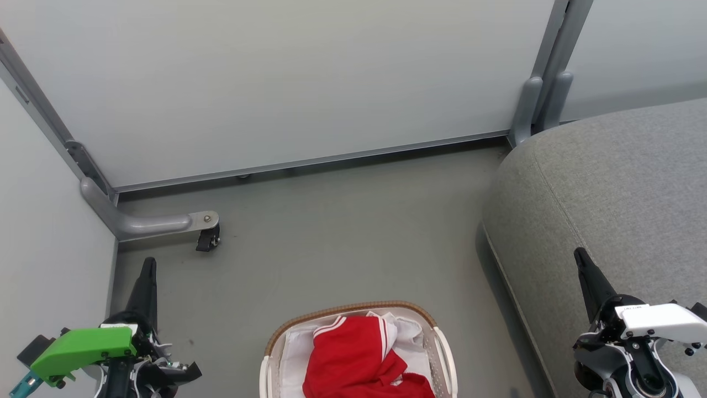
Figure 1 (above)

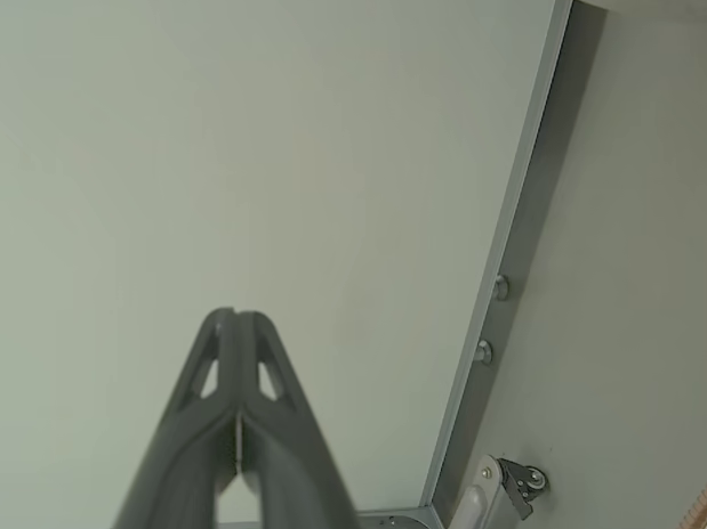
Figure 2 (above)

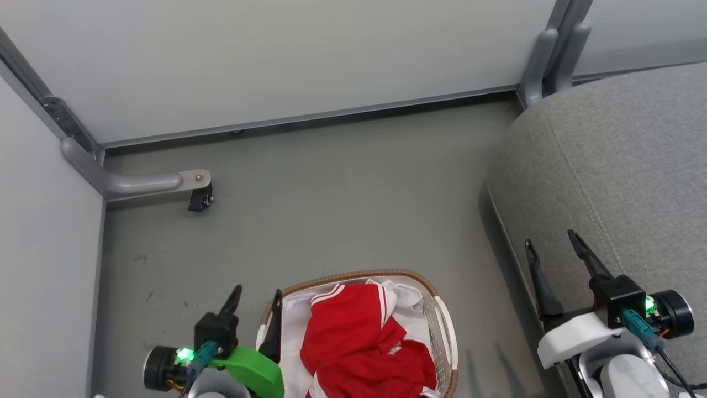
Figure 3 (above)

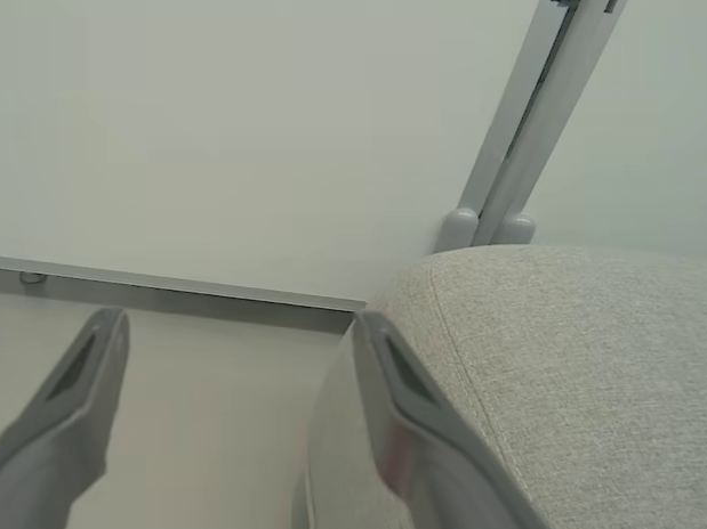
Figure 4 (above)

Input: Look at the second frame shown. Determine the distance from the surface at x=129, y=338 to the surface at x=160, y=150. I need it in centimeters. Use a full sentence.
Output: The Euclidean distance from the surface at x=129, y=338 to the surface at x=160, y=150 measures 25.8 cm.
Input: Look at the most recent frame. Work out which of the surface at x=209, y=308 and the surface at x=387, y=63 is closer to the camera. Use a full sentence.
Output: Of the surface at x=209, y=308 and the surface at x=387, y=63, the one in front from the camera's view is the surface at x=387, y=63.
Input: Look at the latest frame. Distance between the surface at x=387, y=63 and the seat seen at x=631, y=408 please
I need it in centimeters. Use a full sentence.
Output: Going straight from the surface at x=387, y=63 to the seat seen at x=631, y=408 covers 42.8 cm.
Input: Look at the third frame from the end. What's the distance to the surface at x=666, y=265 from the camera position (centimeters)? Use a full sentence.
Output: The camera is separated from the surface at x=666, y=265 by 64.8 cm.
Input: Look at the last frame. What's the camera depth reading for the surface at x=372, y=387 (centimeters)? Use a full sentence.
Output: The range from the camera to the surface at x=372, y=387 is 9.7 cm.
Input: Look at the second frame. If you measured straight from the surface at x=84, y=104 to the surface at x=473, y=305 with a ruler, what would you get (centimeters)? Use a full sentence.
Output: The segment joining the surface at x=84, y=104 and the surface at x=473, y=305 has a length of 57.2 cm.
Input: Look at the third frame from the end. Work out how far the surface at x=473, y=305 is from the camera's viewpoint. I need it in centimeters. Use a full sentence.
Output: Seen from the camera, the surface at x=473, y=305 lies at a depth of 83.5 cm.
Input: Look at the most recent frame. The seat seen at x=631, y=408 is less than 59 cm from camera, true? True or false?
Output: true
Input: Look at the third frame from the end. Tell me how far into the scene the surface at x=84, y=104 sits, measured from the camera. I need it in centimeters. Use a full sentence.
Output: The surface at x=84, y=104 sits 56.5 cm from the camera.
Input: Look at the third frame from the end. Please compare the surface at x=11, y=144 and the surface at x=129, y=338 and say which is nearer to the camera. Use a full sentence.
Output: Of the two, the surface at x=11, y=144 and the surface at x=129, y=338, the one nearest the camera is the surface at x=11, y=144.
